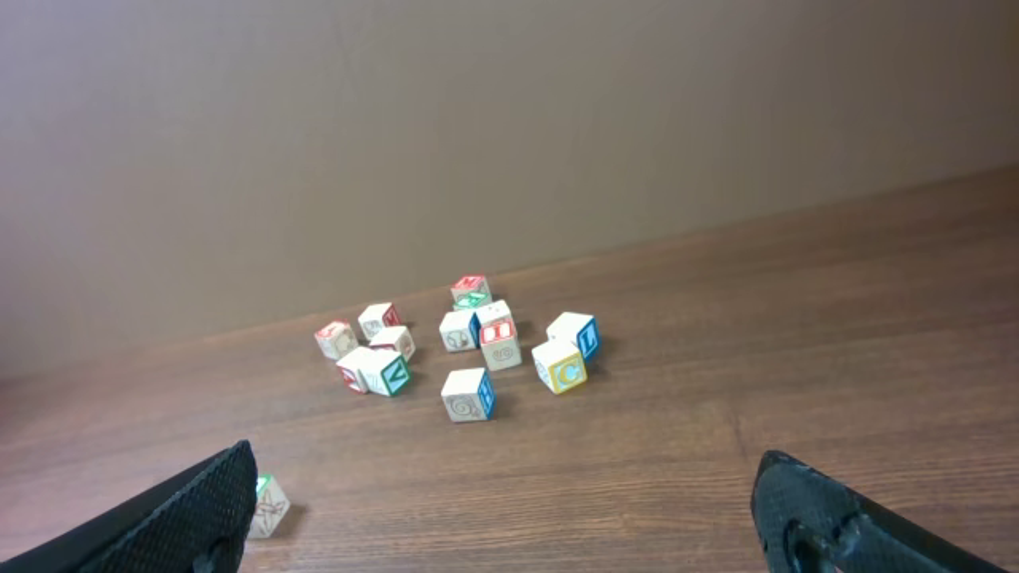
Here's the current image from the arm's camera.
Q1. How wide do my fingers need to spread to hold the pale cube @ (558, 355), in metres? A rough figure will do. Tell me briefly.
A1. The width across the pale cube @ (558, 355) works out to 0.04 m.

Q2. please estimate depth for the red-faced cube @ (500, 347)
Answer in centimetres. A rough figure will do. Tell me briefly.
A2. The red-faced cube @ (500, 347) lies at roughly 45 cm from the camera.

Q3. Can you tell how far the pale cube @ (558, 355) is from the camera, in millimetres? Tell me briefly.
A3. In camera coordinates, the pale cube @ (558, 355) has a depth of 401 mm.

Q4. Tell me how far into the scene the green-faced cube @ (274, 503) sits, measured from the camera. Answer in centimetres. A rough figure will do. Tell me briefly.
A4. The green-faced cube @ (274, 503) sits 37 cm from the camera.

